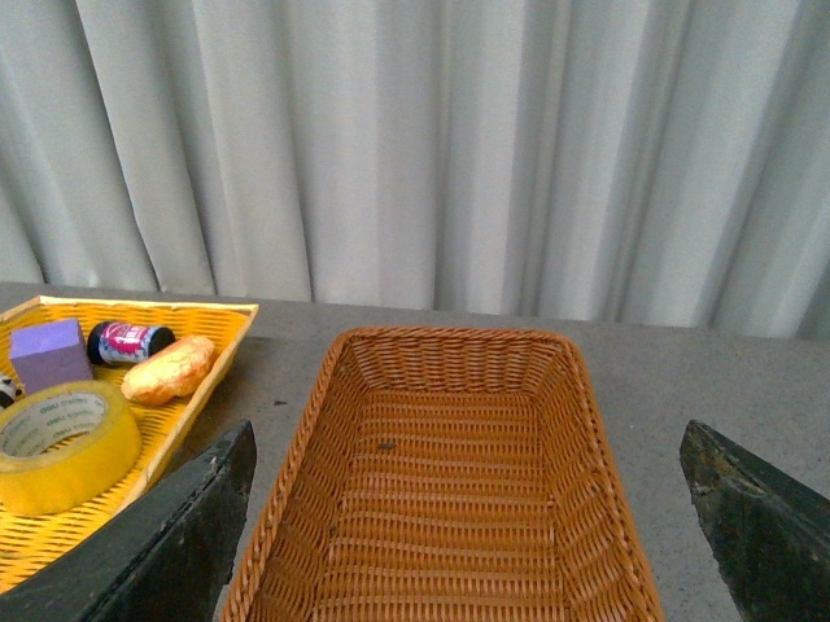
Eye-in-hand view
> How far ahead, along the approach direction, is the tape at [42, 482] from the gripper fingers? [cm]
Approximately 20.5 cm.
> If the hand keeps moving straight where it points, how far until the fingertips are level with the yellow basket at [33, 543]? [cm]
Approximately 17.6 cm.
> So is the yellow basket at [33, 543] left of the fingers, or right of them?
Left.
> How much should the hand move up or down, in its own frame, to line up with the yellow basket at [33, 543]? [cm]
Down 27.7 cm.
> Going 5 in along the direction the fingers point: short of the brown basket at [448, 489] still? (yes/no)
Yes.
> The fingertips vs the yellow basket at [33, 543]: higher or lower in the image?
Higher.
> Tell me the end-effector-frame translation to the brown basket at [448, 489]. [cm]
Right 1.8 cm; down 26.6 cm; forward 22.1 cm.
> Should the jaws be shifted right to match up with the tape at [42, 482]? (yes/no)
No.
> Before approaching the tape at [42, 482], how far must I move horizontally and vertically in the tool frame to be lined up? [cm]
Left 30.1 cm; down 24.3 cm.
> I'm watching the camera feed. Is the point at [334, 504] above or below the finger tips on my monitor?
Below.
